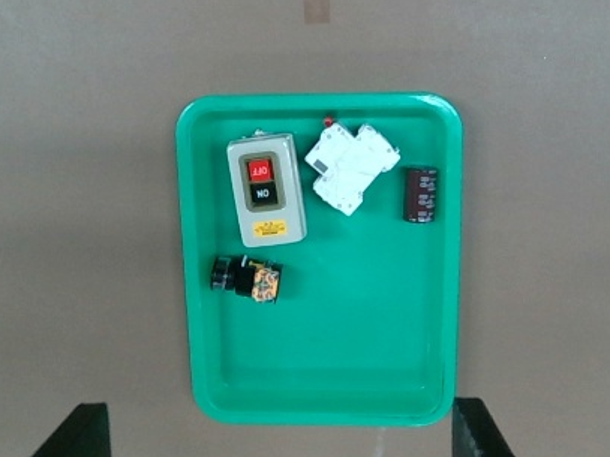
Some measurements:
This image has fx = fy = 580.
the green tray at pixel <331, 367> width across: 263 mm.
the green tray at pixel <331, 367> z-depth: 605 mm.
